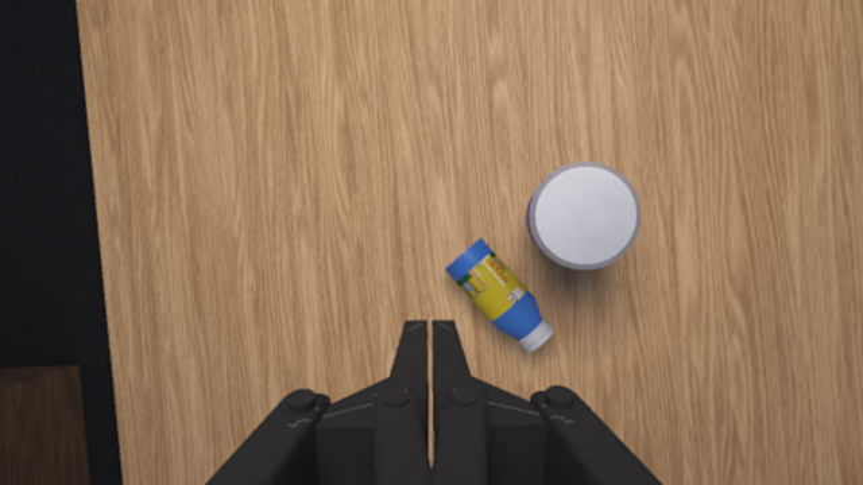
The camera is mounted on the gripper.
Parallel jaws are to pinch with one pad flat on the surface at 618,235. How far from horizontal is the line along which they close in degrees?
90°
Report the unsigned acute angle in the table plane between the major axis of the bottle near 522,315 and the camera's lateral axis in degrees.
48°
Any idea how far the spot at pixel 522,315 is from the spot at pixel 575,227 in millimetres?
106 mm
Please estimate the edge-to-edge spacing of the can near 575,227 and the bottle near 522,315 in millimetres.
30 mm
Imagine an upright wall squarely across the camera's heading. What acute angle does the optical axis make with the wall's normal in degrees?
81°
